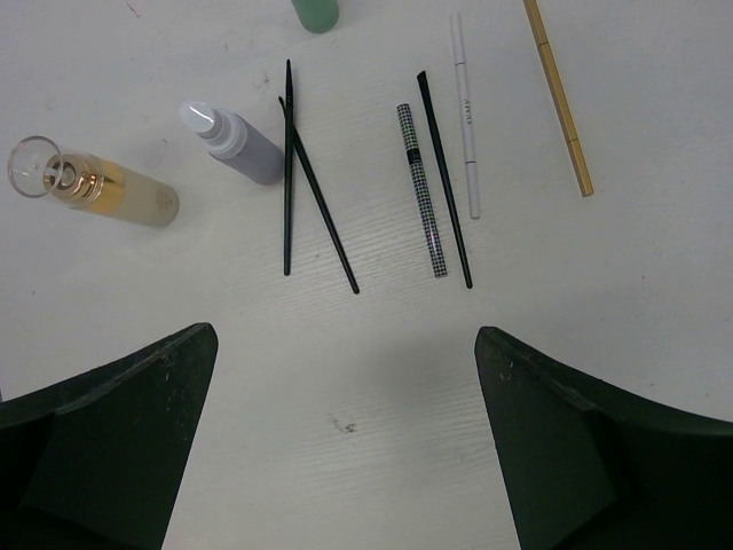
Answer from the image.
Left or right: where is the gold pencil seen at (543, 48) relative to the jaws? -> right
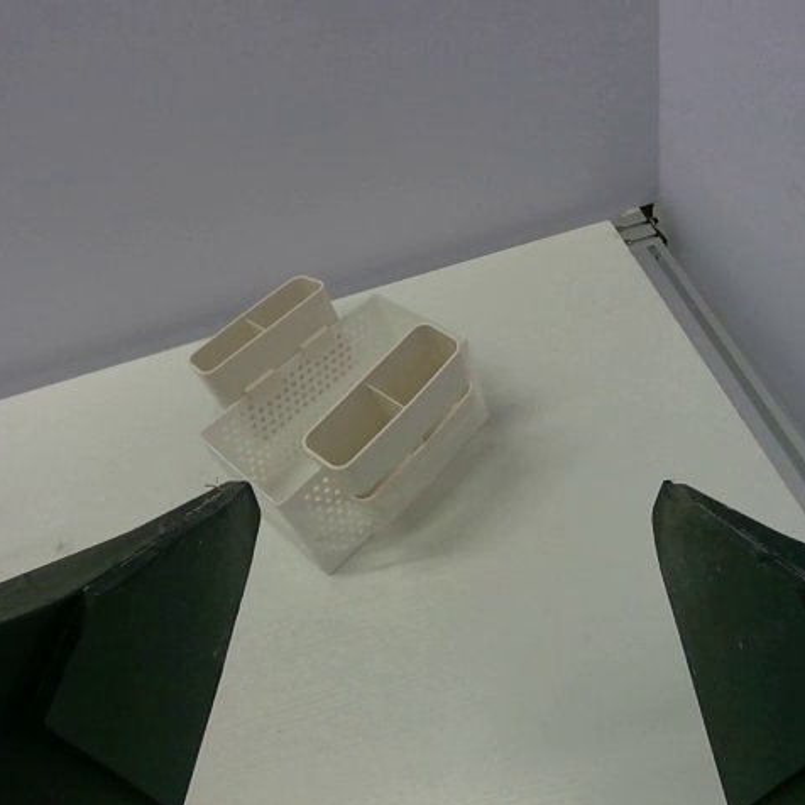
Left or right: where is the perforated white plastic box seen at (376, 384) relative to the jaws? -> left
